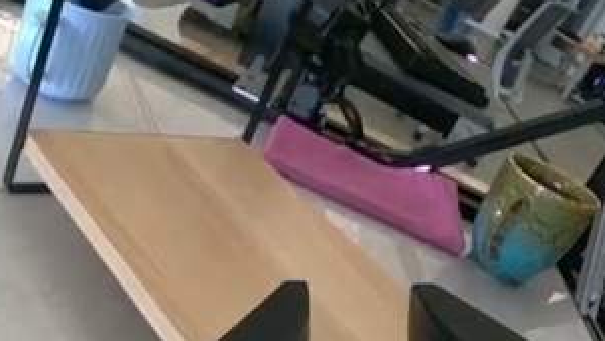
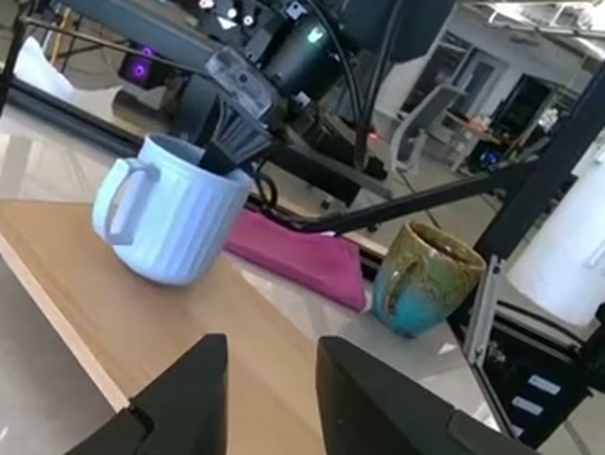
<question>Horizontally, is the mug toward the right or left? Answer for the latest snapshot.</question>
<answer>Left</answer>
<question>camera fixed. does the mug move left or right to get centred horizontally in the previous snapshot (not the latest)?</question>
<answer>Left</answer>
